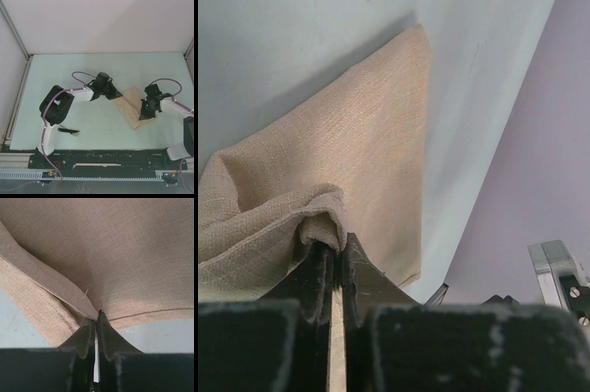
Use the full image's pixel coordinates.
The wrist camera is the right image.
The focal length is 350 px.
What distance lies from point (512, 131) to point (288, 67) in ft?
1.689

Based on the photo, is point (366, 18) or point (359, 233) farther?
point (359, 233)

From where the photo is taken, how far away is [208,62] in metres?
0.107

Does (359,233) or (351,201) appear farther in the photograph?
(359,233)

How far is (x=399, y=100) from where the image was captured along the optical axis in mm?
204

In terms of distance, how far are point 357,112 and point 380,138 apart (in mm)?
35

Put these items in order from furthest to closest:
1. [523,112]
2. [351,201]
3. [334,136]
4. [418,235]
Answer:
[523,112] > [418,235] > [351,201] > [334,136]

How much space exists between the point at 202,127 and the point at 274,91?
34 mm

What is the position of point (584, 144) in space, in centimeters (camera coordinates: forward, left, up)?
(55.5, -27.5, 7.6)

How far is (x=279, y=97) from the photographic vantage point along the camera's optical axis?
0.139 m

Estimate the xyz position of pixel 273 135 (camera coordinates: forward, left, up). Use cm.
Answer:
(14.0, 5.0, 2.5)

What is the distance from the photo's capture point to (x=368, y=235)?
0.836 ft

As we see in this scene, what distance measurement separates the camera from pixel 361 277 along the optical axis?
93 mm

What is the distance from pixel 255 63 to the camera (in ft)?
0.403

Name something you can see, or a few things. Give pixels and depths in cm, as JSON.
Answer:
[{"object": "napkin", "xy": [357, 156], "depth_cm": 19.2}]

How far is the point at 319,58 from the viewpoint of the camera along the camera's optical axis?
15.1 centimetres

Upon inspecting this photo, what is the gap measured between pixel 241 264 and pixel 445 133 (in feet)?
0.860

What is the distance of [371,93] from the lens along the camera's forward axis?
0.178m
